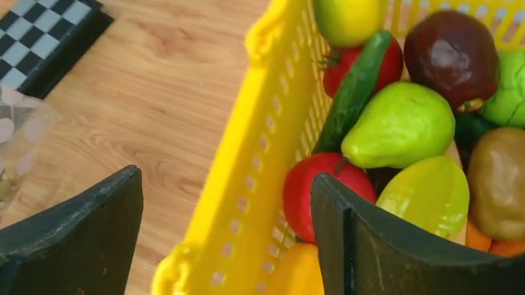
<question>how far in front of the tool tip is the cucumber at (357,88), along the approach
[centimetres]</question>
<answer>15.4 cm</answer>
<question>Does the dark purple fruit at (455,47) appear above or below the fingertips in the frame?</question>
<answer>above</answer>
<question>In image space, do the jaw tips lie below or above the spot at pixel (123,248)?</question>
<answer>above</answer>
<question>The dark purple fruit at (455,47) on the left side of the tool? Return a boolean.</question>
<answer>false</answer>
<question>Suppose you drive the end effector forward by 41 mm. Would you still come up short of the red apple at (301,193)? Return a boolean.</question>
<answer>true</answer>
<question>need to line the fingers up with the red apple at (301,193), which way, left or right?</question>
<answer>right</answer>
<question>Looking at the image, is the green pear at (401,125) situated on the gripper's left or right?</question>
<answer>right</answer>
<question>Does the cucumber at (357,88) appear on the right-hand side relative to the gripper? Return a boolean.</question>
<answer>true</answer>
